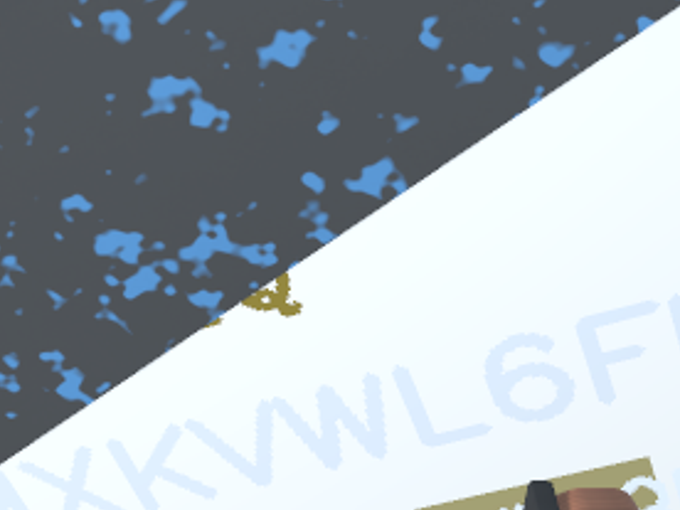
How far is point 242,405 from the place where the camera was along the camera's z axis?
0.797 feet

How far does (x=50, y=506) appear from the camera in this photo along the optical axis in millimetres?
257

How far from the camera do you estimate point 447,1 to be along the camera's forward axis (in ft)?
0.654

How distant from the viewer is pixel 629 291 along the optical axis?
0.230m

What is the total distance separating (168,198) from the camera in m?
0.217

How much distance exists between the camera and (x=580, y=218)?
22.2 cm
